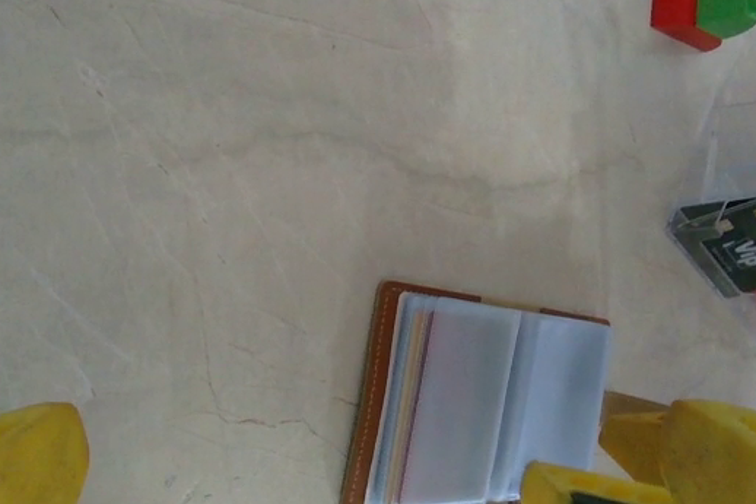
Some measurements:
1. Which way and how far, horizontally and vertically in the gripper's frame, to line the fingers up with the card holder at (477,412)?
Right by 5.3 centimeters, then down by 13.3 centimeters
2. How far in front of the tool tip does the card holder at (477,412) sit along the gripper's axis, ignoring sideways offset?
13.8 centimeters
